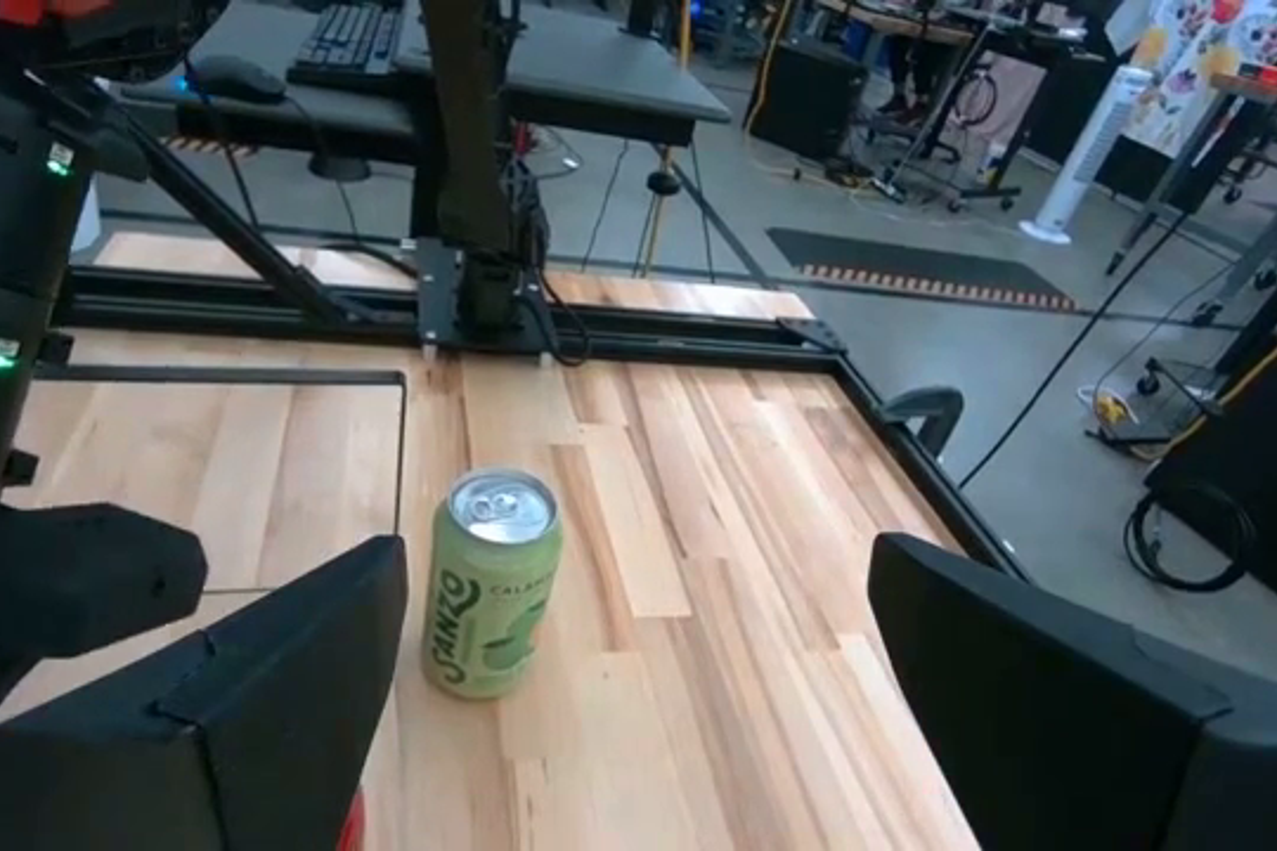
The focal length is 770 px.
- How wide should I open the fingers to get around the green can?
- That'd be about 5.9 cm.
